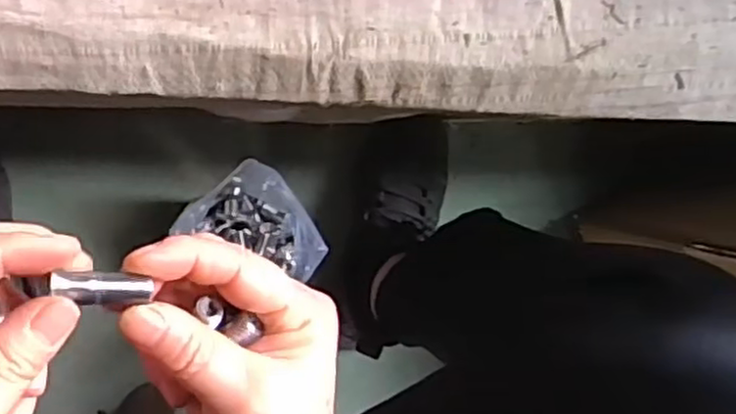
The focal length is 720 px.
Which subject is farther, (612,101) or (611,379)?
(612,101)

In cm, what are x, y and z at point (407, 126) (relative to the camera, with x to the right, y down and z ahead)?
(3.6, -7.6, 68.7)

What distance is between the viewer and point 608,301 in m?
0.40

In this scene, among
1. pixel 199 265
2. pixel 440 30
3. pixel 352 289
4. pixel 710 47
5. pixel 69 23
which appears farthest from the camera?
pixel 352 289

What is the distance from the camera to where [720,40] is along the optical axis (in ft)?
1.63

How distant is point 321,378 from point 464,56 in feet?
0.84

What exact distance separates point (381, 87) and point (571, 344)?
190 millimetres

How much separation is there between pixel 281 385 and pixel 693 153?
54.0cm

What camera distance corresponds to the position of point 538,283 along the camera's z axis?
0.46 m

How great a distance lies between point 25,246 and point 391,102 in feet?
0.96

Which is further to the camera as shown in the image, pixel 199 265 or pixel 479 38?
pixel 479 38

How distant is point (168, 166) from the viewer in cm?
68.9

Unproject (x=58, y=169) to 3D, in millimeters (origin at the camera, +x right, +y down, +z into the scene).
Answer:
(-296, -36, 657)

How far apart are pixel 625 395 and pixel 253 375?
218 mm

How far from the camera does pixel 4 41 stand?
38.2cm

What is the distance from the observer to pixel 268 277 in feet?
0.85

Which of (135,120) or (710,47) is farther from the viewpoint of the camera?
(135,120)

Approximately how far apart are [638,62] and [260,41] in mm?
250

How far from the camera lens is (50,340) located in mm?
220

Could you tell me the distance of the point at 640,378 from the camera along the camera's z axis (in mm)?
374

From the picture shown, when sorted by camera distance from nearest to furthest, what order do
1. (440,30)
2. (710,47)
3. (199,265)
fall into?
1. (199,265)
2. (440,30)
3. (710,47)

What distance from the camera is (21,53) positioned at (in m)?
0.39

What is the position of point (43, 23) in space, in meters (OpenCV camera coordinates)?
(-0.181, -0.103, 0.382)
